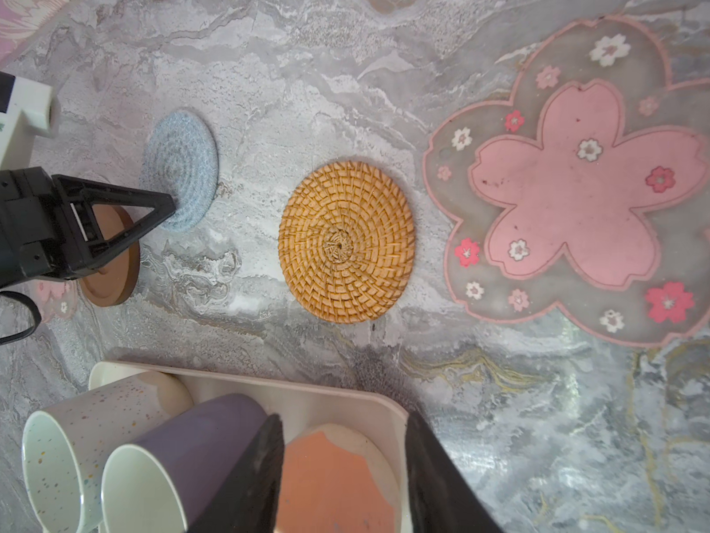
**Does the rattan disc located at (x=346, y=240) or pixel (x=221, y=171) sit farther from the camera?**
pixel (x=221, y=171)

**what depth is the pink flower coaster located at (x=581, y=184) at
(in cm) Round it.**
approximately 16 centimeters

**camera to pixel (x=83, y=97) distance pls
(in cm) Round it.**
approximately 34 centimeters

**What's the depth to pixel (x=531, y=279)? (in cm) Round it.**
approximately 17 centimeters

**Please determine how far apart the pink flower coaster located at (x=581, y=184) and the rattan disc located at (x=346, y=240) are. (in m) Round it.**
approximately 0.13 meters

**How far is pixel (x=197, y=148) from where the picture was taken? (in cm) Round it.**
approximately 27 centimeters

